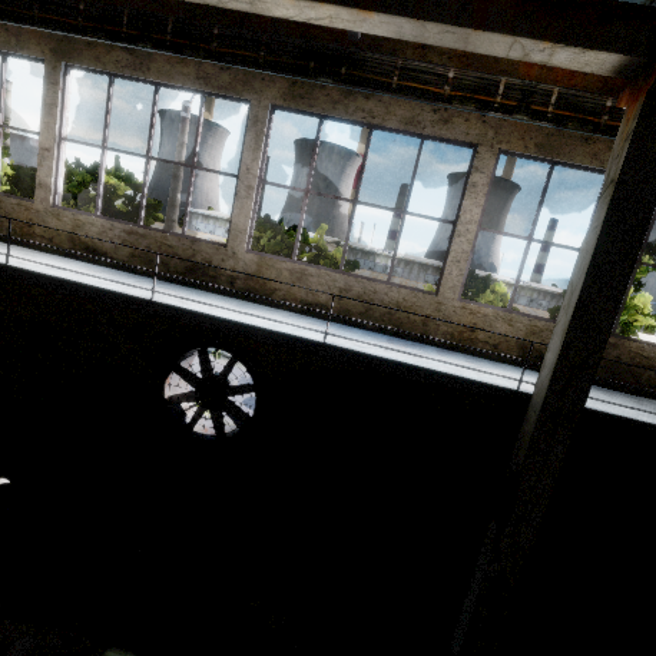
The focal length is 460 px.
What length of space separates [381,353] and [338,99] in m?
4.77

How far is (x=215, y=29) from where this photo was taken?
8608mm

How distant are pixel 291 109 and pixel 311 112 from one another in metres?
0.37

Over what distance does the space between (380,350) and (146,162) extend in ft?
19.7

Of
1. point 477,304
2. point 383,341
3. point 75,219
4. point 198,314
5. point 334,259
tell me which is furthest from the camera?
point 334,259

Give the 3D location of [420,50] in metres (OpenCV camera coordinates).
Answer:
(1.57, -4.59, 8.14)

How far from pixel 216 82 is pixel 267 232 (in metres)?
15.2

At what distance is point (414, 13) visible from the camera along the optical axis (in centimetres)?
524

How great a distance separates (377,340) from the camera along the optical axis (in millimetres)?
7731

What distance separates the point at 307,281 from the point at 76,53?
19.6 ft

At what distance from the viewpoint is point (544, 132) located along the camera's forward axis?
7909 mm

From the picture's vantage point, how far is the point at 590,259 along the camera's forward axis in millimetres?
5123

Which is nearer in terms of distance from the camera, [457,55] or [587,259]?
[587,259]

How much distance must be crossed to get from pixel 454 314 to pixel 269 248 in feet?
53.8

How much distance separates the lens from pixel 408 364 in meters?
6.14

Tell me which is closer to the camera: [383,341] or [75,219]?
[383,341]

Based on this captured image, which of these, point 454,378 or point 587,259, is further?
point 454,378

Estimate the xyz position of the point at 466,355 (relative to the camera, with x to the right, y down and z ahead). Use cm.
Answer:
(252, 55, 826)

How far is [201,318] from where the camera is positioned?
670 centimetres

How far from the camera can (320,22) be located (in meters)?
5.81

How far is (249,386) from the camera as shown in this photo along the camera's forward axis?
9240mm

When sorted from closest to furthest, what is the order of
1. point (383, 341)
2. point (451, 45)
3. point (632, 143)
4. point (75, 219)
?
point (632, 143), point (451, 45), point (383, 341), point (75, 219)

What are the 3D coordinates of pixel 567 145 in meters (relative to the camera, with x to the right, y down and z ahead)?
(4.01, -3.00, 7.86)
